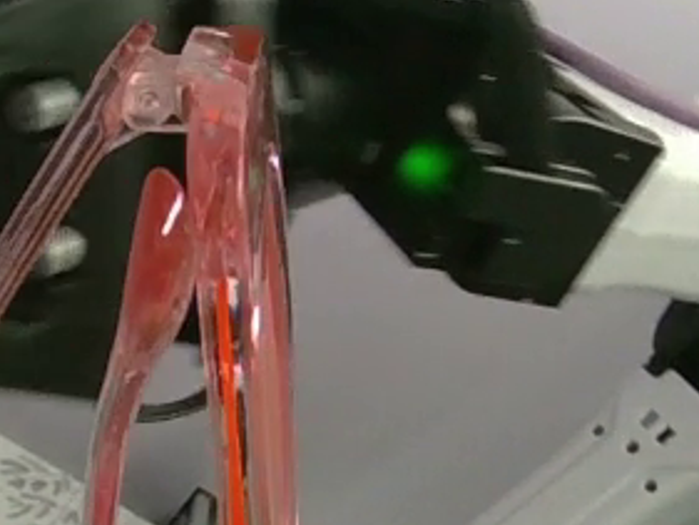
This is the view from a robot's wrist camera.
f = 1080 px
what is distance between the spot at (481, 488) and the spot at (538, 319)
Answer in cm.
Estimated: 14.3 centimetres.

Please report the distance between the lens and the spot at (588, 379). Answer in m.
I'd say 0.797 metres.

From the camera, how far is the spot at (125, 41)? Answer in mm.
Somewhere near 148 millimetres.

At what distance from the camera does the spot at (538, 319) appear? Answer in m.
0.779 metres, roughly.

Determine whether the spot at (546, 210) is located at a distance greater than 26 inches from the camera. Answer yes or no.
no

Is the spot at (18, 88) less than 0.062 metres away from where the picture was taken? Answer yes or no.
no

